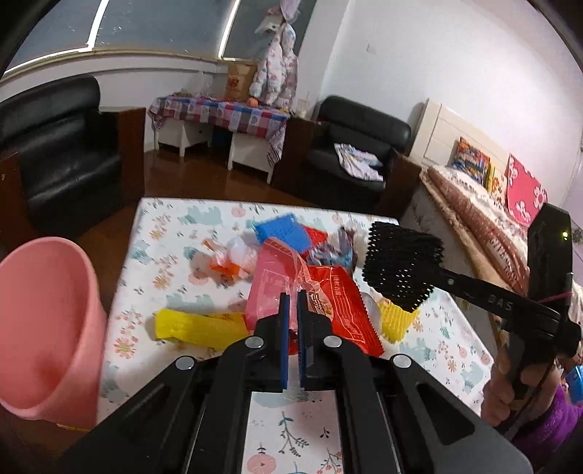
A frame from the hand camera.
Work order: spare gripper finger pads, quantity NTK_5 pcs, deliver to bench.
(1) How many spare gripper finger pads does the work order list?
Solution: The work order lists NTK_5 pcs of spare gripper finger pads.
(2) For the yellow bag located at (197, 325) and the flowered tablecloth located at (164, 255), which is farther from the camera? Reply in plain English.
Solution: Probably the flowered tablecloth.
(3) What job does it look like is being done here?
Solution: Crumpled wrappers and scraps are being picked up from a table.
(4) Is the spot at (381, 114) less than 50 inches away from where the picture was taken?
Solution: no
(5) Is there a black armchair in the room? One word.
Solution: Yes
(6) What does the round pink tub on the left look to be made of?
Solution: Smooth plastic
(7) Find the depth of the spot at (328, 247). (Unit: inches) Reply in plain English.
Solution: It's roughly 9.7 inches from the lens.
